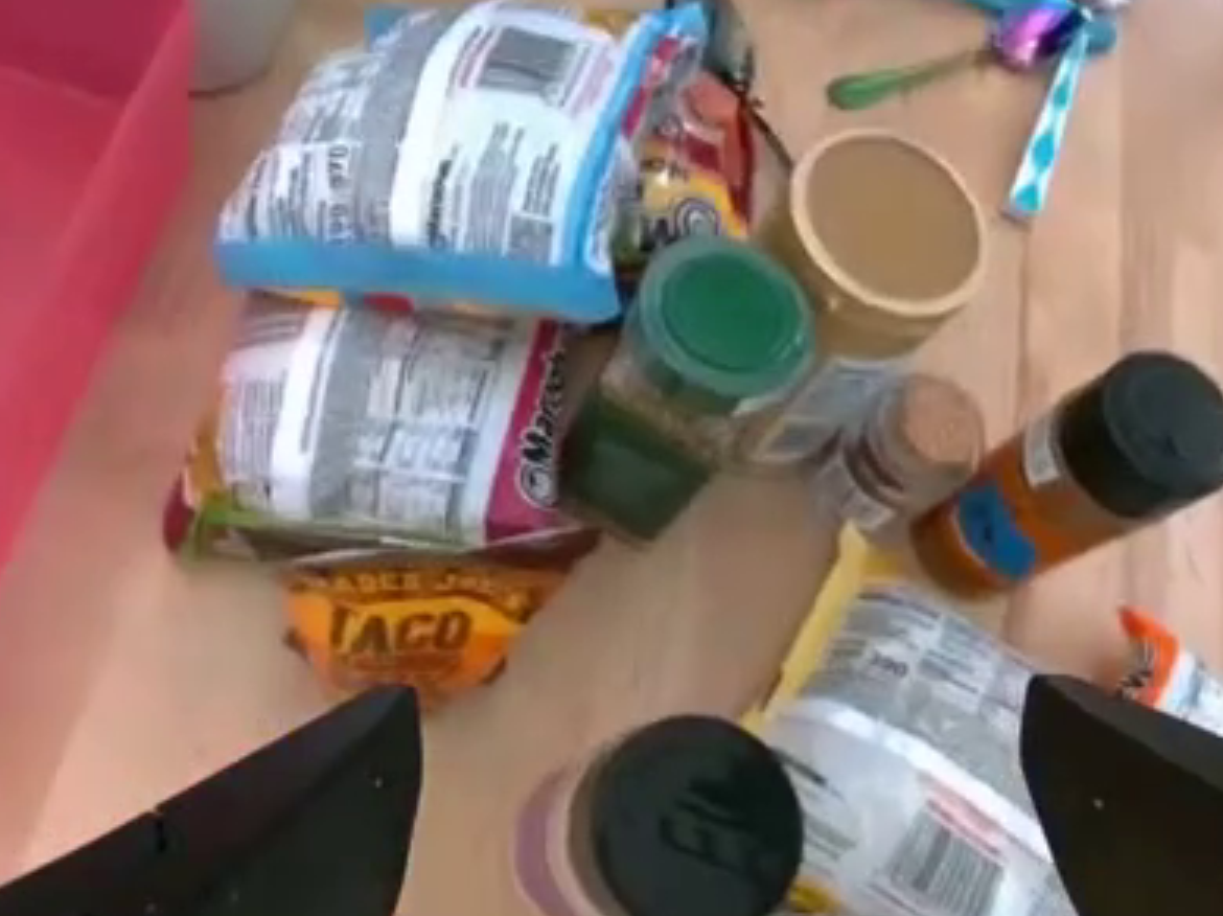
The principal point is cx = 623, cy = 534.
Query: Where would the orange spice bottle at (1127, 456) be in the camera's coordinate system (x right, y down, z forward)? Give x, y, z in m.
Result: [0.133, -0.020, 0.266]
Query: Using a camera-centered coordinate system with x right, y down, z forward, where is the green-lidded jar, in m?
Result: [0.021, -0.040, 0.239]
